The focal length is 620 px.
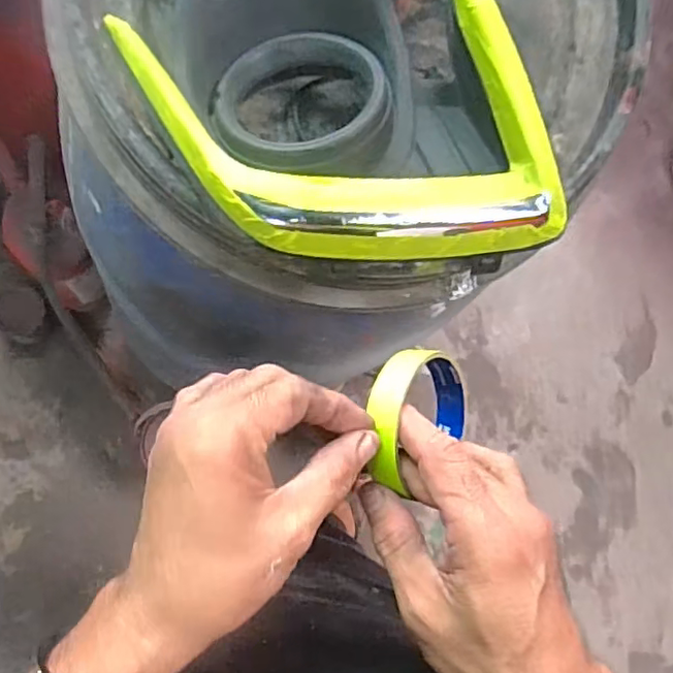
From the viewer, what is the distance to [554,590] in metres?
0.284

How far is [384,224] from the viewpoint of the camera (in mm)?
380

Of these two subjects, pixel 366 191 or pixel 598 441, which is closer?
pixel 366 191

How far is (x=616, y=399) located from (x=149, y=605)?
4.921 ft

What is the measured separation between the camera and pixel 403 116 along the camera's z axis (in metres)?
0.412

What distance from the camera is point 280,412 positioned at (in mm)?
271

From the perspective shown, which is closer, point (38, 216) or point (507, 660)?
point (507, 660)

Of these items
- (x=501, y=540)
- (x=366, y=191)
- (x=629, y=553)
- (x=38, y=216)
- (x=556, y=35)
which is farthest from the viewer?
(x=629, y=553)

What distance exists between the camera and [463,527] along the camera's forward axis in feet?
0.912

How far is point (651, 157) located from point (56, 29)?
58.75 inches

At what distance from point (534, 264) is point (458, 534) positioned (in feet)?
4.267

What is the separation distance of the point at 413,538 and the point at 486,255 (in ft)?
0.662

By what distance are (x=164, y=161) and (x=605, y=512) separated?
4.637ft

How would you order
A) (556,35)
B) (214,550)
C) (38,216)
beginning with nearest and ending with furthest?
1. (214,550)
2. (556,35)
3. (38,216)

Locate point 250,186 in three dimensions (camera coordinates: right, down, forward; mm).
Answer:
(-51, -82, 363)

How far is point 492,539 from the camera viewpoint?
0.896 ft

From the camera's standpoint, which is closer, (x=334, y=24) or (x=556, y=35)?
(x=334, y=24)

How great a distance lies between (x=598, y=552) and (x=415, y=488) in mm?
1343

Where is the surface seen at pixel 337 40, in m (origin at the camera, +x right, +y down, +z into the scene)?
(-0.003, -0.174, 0.404)

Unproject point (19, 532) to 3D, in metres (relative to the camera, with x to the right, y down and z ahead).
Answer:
(-0.668, 0.411, 1.184)

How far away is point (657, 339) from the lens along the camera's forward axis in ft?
5.249

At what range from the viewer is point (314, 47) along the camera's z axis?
1.327 ft

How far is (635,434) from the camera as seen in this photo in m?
1.532
